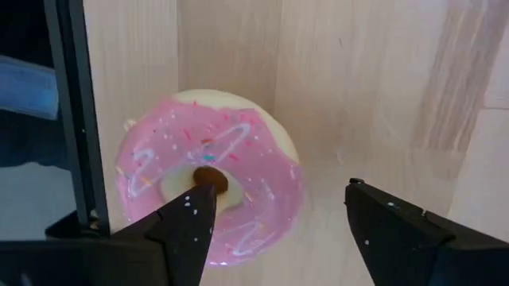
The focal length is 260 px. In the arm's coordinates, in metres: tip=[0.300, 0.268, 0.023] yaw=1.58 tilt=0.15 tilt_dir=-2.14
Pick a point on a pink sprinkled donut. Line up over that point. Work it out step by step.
Pink sprinkled donut: at (207, 128)
Spot straight below the gripper: (280, 187)
Error right in the image ≈ -0.028 m
Error up in the image ≈ 0.026 m
Image right, in the arm's axes = (cos(yaw), sin(yaw)) = (cos(1.58), sin(1.58)) = (-0.009, 1.000)
Image up, in the arm's axes = (-sin(yaw), cos(yaw)) = (-1.000, -0.009)
Move = error right · image right + error up · image up = -0.028 · (-0.009, 1.000) + 0.026 · (-1.000, -0.009) = (-0.026, -0.028) m
Goal = tip + move = (0.300, 0.268) + (-0.026, -0.028) = (0.274, 0.240) m
Length of the move = √((-0.026)² + (-0.028)²) = 0.038 m
Lined up already (within 0.02 m)? 0.038 ≥ 0.02, so no
